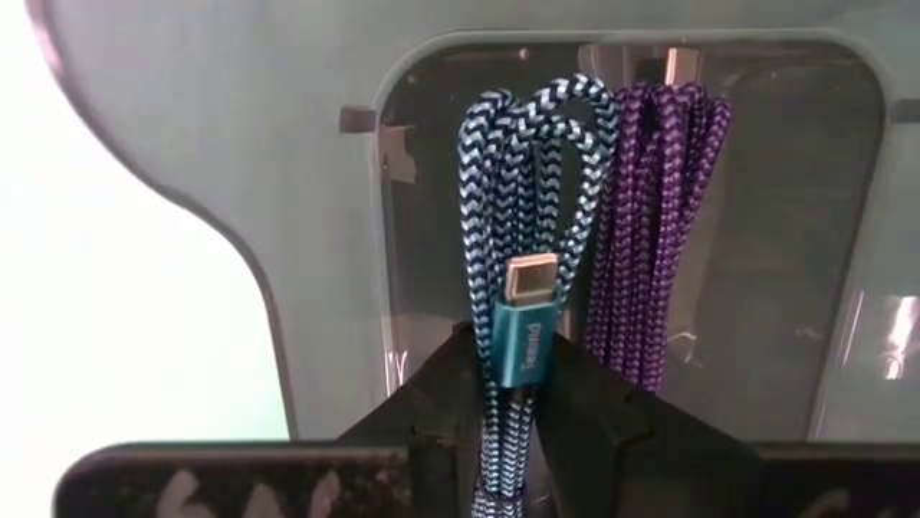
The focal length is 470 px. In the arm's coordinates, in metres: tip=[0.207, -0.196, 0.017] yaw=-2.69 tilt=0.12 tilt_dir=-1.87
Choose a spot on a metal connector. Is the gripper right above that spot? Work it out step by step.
Metal connector: pixel (528, 281)
Spot straight below the gripper: (507, 344)
Error right in the image ≈ 0.000 m
Error up in the image ≈ 0.022 m
Image right, in the arm's axes = (cos(yaw), sin(yaw)) = (cos(-2.69), sin(-2.69)) = (-0.900, -0.436)
Image up, in the arm's axes = (-sin(yaw), cos(yaw)) = (0.436, -0.900)
Move = error right × image right + error up × image up = 0.000 × (-0.900, -0.436) + 0.022 × (0.436, -0.900) = (0.010, -0.020) m
Target = tip + move = (0.207, -0.196) + (0.010, -0.020) = (0.217, -0.216) m
Distance to move = √(0.010² + (-0.020)²) = 0.022 m
Lined up (within 0.02 m)? 0.022 ≥ 0.02, so no
